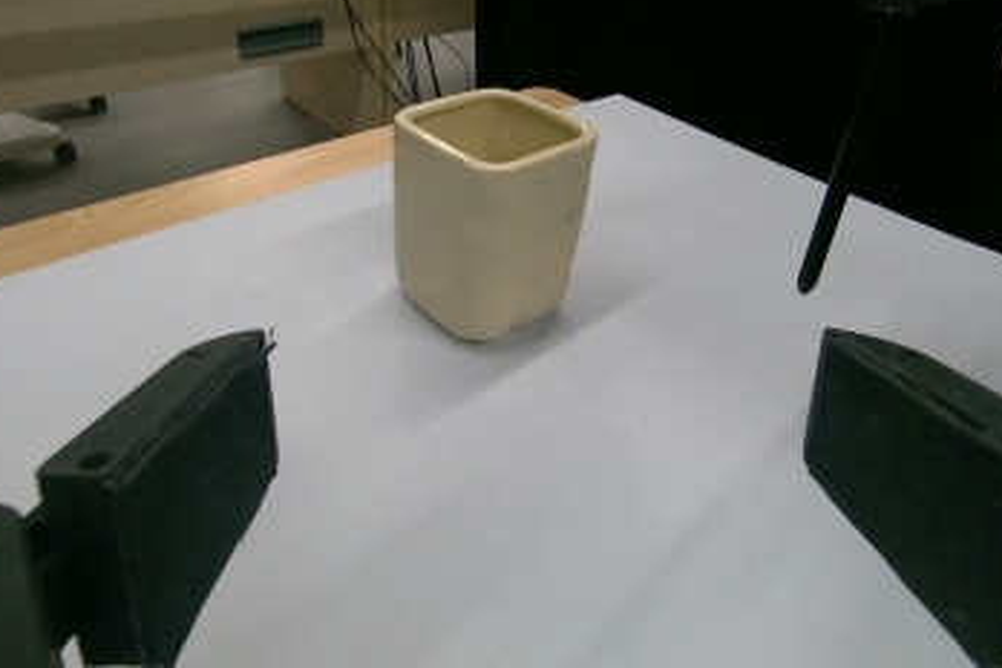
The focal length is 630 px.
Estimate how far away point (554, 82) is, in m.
1.41
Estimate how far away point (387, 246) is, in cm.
41.1
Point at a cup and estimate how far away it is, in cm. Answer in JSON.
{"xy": [459, 272], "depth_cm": 30.7}
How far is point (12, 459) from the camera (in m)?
0.27
